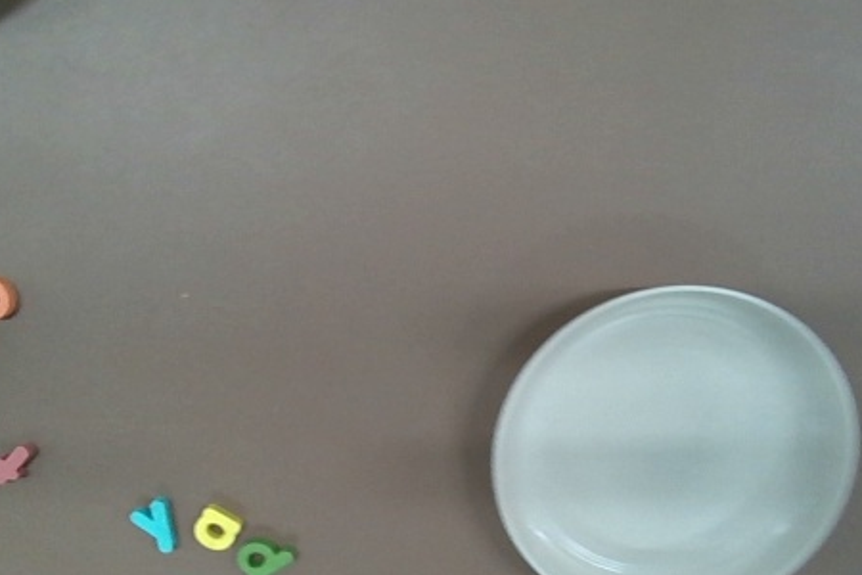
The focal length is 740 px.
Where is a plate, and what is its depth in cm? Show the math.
Location: (679, 434)
Edges: (493, 452), (857, 452)
Size in pixels = 857 - 493 = 364 px
Actual size ≈ 20.0 cm
Distance from the camera = focal length · actual size / size in pixels = 740 · 20.0 / 364 = 40.7 cm
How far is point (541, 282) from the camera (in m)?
0.412
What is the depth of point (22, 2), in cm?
38.8
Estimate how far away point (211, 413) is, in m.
0.441
